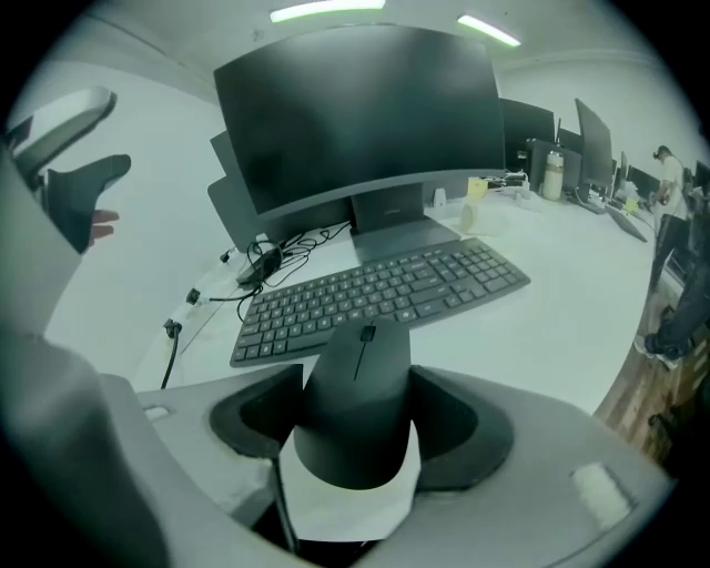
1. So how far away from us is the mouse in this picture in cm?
9.0
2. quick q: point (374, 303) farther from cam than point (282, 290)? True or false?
False
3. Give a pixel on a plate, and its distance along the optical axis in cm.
Not visible
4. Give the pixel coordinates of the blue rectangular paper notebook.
Not in this picture
